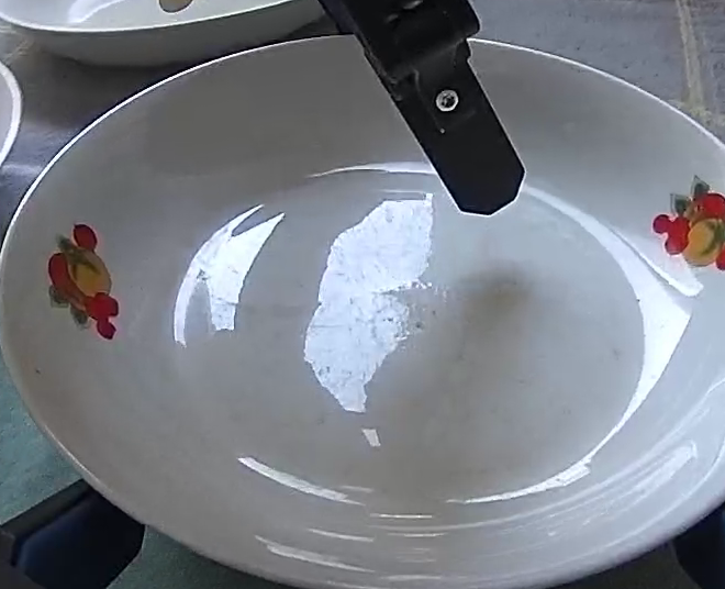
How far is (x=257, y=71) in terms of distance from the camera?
205 mm

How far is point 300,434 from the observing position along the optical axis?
154mm

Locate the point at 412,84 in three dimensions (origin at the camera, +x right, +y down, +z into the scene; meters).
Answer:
(0.009, -0.037, 0.143)

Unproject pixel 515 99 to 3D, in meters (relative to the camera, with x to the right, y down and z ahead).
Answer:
(0.039, -0.050, 0.204)

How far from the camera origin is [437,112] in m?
0.150

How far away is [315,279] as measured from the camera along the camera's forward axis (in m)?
0.183

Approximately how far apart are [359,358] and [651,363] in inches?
2.34

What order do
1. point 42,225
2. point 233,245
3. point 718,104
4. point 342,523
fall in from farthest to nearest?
point 718,104 → point 233,245 → point 42,225 → point 342,523

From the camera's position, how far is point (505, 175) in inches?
6.22

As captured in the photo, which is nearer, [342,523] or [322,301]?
[342,523]

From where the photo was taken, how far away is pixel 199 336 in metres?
0.171

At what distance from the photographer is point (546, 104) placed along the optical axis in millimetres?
202

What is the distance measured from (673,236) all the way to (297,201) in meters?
0.090

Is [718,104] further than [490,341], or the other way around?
[718,104]

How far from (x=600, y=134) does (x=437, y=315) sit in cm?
6.4

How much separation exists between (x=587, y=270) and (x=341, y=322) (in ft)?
0.186

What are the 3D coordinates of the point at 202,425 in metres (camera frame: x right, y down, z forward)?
(-0.030, 0.024, 0.150)

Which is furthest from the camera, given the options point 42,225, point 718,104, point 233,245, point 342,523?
point 718,104

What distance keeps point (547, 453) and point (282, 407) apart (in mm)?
51

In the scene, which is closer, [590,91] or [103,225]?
[103,225]

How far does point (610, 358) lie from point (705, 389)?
24 millimetres

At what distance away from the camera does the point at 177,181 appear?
19.2 centimetres

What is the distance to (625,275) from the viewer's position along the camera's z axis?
7.04 inches
